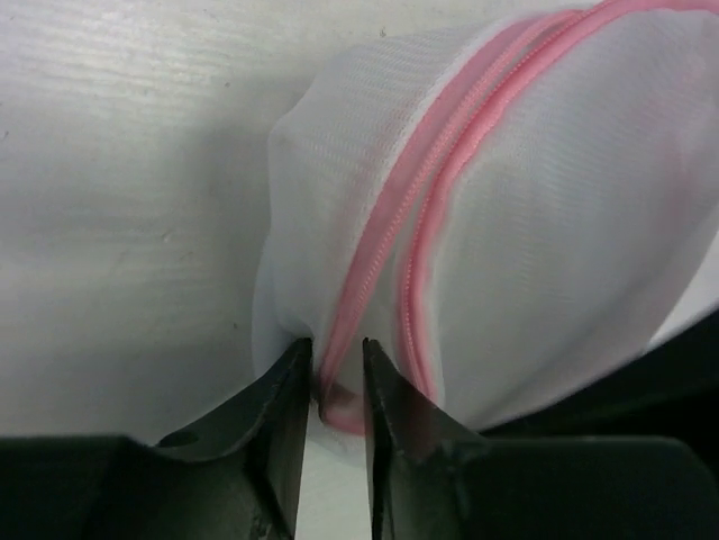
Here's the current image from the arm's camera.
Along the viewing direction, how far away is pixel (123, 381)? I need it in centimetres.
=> It's roughly 12.2 centimetres from the lens.
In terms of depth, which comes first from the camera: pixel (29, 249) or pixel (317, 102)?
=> Pixel (29, 249) is the nearer one.
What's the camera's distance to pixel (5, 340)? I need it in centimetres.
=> It's 10.3 centimetres away.
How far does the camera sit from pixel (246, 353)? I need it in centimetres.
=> 14.3 centimetres, roughly.
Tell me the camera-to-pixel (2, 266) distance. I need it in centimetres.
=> About 10.0 centimetres.
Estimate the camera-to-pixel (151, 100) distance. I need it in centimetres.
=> Depth: 10.9 centimetres.
